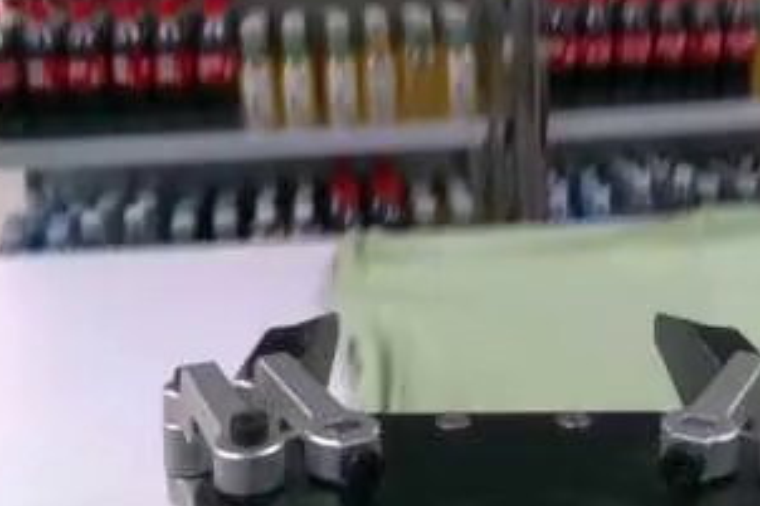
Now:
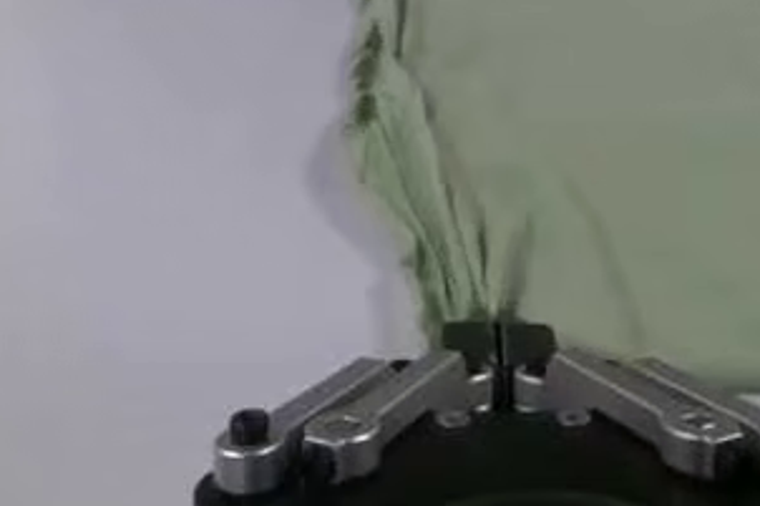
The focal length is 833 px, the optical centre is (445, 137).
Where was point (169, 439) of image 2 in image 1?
out of view
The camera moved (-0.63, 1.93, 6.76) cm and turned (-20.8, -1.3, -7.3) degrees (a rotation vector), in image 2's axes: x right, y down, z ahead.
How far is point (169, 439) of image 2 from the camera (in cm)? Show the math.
Match in image 1: out of view, so can't triangulate
Depth ≈ 20.0 cm
